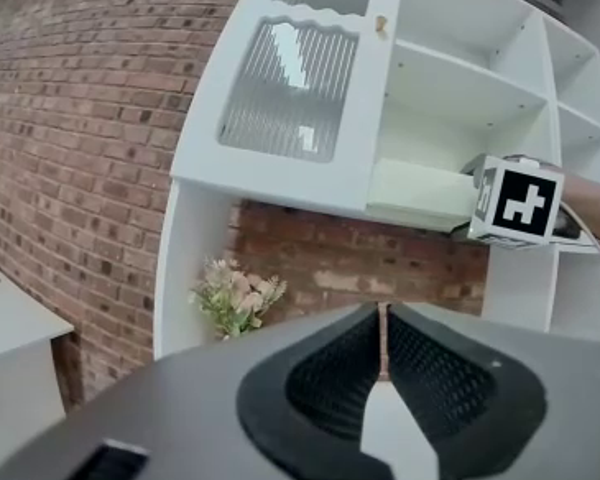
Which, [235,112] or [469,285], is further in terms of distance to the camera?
[469,285]

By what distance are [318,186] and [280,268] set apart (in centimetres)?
38.9

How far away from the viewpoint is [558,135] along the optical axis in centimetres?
30.4

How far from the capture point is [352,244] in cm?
67.3

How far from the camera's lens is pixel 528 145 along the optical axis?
37.9 centimetres

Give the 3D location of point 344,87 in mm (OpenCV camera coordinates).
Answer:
(57, -234, 334)

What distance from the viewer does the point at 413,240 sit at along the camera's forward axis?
2.146 feet

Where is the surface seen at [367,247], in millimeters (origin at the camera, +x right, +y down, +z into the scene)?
(181, 24, 669)

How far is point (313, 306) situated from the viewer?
0.70m

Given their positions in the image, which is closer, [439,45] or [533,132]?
[533,132]

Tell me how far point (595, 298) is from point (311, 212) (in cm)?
83.6

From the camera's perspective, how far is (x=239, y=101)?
14.13 inches

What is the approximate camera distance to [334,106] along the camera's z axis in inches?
13.33

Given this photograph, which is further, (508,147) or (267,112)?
(508,147)

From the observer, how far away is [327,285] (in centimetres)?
68.8

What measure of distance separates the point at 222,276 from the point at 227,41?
0.42 m

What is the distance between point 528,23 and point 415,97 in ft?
1.44

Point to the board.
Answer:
[418,194]
